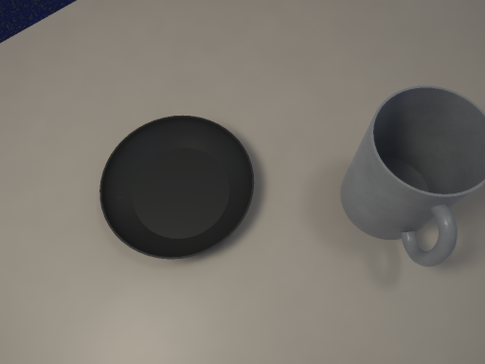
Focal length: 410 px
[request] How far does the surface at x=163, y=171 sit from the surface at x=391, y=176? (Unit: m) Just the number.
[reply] 0.185
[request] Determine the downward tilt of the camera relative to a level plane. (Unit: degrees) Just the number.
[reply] 68
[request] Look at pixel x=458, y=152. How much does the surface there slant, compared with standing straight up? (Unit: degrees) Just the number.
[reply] 0
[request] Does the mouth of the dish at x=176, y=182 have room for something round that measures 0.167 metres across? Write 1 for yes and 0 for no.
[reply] 0
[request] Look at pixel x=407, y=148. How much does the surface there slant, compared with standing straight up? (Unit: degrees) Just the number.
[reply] 0
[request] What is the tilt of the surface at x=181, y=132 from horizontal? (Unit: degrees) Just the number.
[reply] 43
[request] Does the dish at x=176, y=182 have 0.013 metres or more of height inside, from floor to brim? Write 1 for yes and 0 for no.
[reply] 1
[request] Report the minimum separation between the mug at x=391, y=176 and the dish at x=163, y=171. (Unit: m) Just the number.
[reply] 0.069
